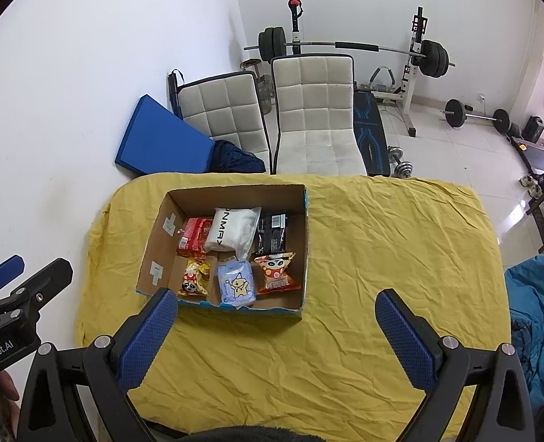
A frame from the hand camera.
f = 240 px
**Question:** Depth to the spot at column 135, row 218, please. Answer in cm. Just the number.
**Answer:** 58.5

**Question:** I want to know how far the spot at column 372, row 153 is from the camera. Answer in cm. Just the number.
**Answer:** 144.3

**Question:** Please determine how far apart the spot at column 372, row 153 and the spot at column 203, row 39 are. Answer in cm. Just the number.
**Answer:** 129.4

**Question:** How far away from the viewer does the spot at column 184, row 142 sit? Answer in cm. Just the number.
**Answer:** 93.7

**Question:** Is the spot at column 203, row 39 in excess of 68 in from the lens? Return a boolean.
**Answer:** False

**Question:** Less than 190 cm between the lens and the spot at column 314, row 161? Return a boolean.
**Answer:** True

